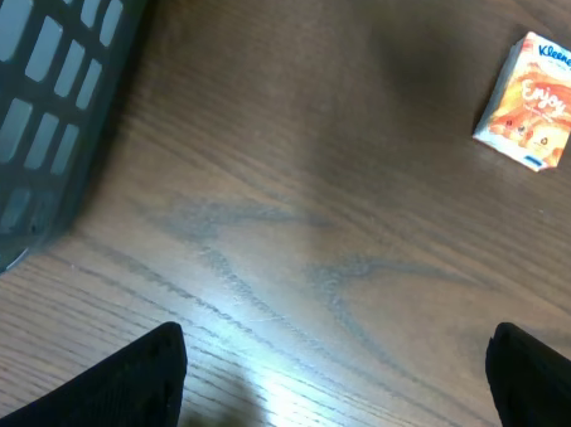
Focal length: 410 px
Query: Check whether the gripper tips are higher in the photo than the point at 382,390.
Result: yes
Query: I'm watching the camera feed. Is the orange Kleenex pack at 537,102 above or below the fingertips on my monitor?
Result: above
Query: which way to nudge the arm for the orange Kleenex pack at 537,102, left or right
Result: right
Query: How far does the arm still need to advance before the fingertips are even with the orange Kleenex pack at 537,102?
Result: 7.1 in
